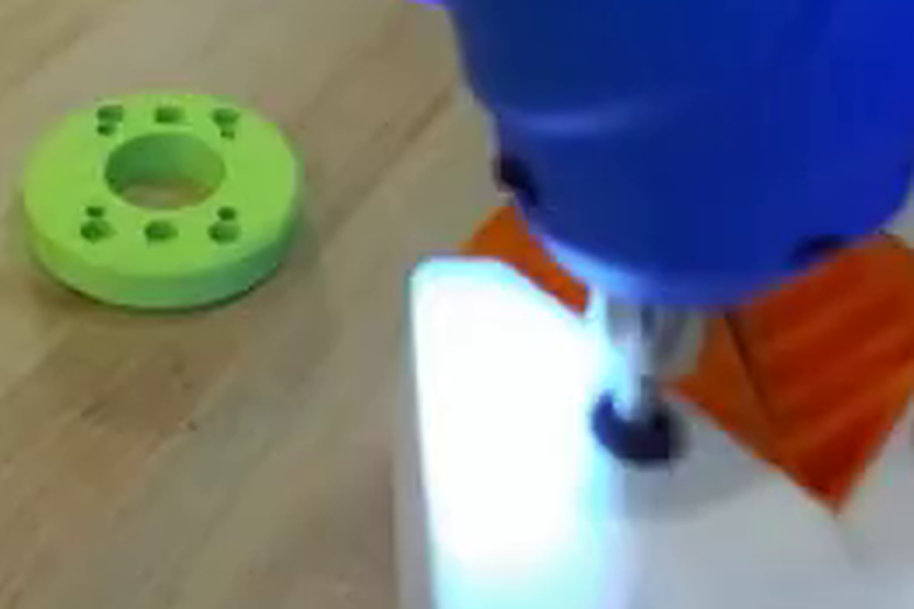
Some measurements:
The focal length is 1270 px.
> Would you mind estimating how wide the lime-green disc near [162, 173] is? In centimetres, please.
8.5
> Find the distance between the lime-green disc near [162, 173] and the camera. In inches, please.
16.9
